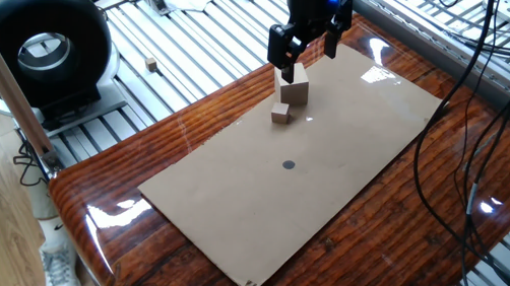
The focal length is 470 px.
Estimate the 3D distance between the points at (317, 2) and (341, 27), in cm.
12.2
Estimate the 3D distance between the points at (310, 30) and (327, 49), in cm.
10.2
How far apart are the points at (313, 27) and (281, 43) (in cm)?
5.2
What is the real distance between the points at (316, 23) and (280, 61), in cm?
7.4
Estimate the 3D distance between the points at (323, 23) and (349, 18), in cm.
6.3
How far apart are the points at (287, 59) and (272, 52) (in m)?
0.02
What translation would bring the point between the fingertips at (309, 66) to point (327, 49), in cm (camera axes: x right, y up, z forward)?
3.0, 3.0, 1.1
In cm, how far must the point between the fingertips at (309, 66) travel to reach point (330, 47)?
4.6
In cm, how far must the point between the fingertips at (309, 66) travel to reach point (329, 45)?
4.7
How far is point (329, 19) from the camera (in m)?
0.67
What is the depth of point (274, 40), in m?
0.66
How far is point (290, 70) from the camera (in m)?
0.70
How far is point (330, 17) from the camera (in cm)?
68.6
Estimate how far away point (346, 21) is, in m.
0.72
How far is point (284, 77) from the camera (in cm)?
71.0
